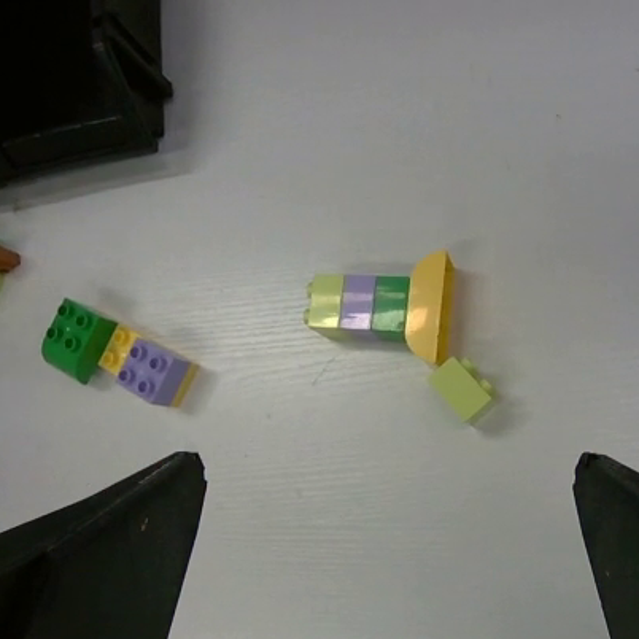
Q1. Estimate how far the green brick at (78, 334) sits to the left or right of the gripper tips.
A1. 198 millimeters to the left

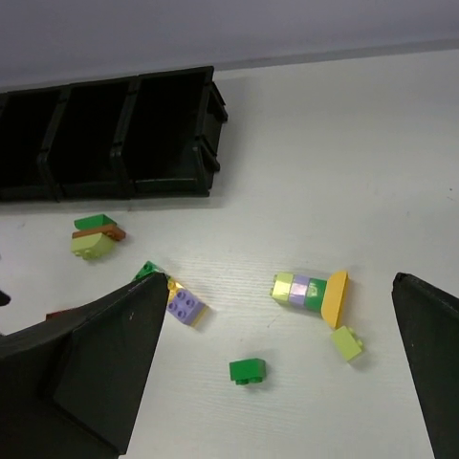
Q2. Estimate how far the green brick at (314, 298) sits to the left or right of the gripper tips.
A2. 38 millimeters to the right

